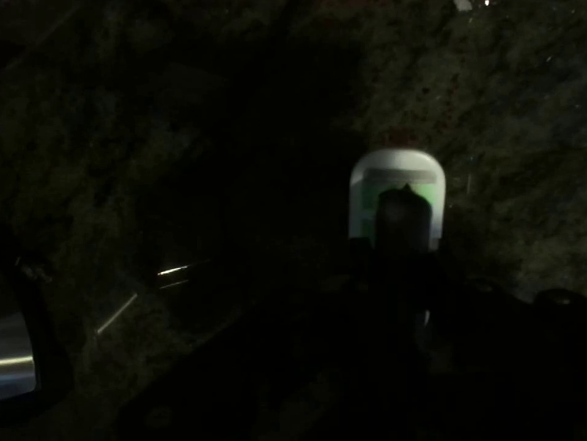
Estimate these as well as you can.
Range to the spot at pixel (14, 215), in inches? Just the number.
16.9
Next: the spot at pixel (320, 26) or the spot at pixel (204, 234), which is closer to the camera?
spot at pixel (320, 26)
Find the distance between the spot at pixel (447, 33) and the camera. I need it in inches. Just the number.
10.1
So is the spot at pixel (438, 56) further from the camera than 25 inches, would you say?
no
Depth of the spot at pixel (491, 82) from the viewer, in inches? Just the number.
9.9
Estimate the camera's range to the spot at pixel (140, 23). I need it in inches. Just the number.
13.5
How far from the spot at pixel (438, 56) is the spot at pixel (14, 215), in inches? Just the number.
15.5
